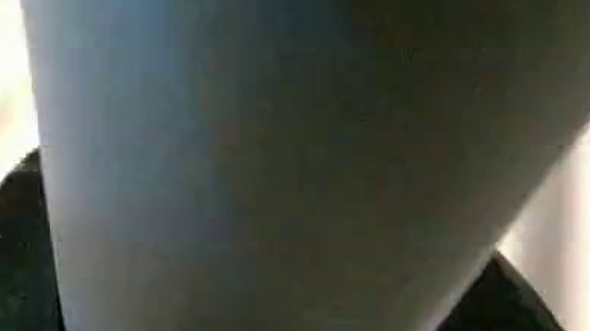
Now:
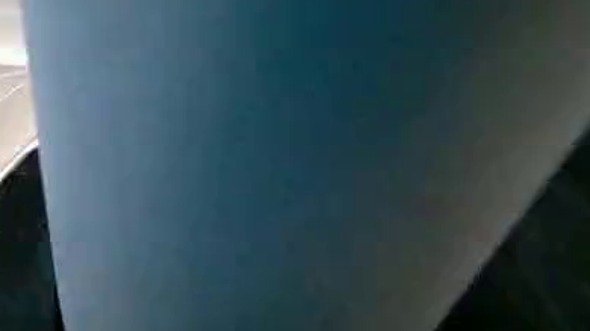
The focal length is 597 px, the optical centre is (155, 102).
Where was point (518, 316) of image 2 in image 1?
on the gripper
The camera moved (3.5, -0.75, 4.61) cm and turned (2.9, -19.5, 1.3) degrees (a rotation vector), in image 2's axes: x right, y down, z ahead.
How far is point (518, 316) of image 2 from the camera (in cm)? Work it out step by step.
In image 1: it moves with the camera, so can't triangulate
Depth ≈ 6.3 cm
